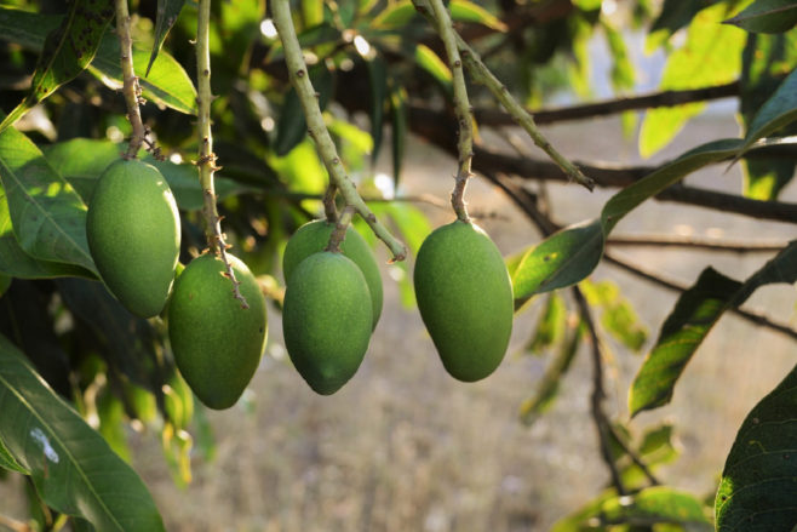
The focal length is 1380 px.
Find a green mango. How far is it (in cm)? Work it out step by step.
Position in the image: (464, 299)
Endpoints: (451, 223), (479, 379)
Span in the image = √((479 − 451)² + (379 − 223)²) = 158 px
Real span ≈ 8.4 cm
Depth = focal length × real span ÷ span in the image = 1380 × 8.4 ÷ 158 = 73.4 cm
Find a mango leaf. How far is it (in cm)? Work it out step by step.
Position in the image: (592, 234)
Endpoints: (515, 292), (738, 139)
Span in the image = √((738 − 515)² + (292 − 139)²) = 270 px
Real span ≈ 17.0 cm
Depth = focal length × real span ÷ span in the image = 1380 × 17.0 ÷ 270 = 86.9 cm
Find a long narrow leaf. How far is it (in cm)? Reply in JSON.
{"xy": [11, 164], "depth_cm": 80.3}
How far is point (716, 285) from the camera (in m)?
0.937
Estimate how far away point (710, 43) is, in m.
1.302
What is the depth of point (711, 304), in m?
0.929
